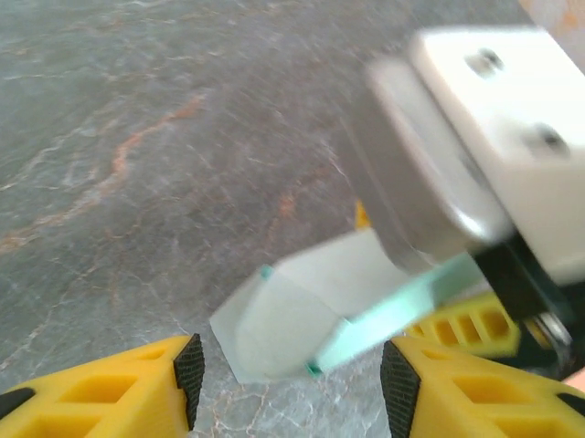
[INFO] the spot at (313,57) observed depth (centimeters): 33.3
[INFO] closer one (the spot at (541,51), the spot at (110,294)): spot at (541,51)
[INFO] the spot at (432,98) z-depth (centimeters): 6.7
